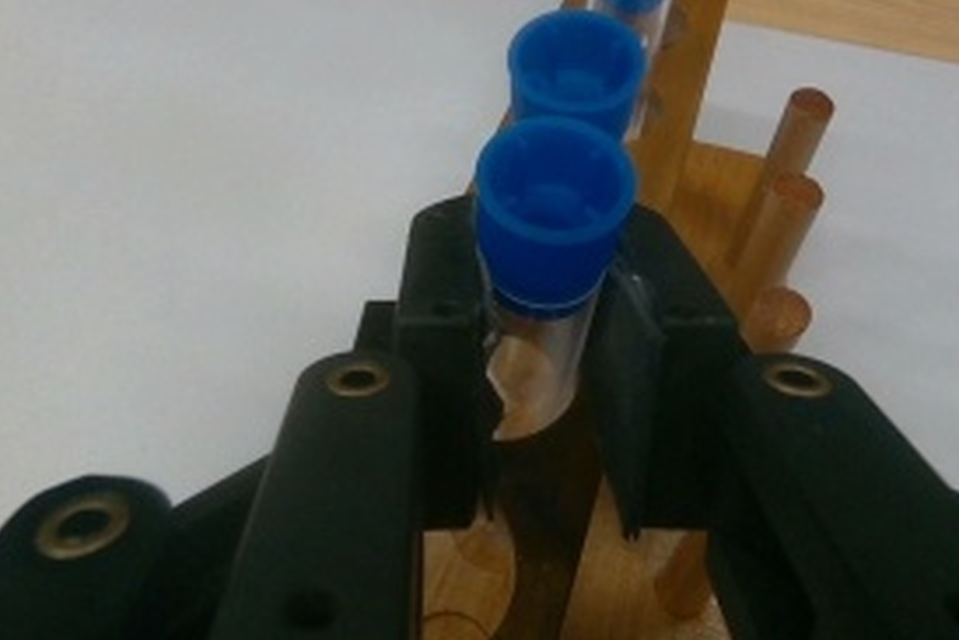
Question: How wide is the blue cap at pixel 554,204, so I know how far to open the claw?
Answer: 1.2 centimetres

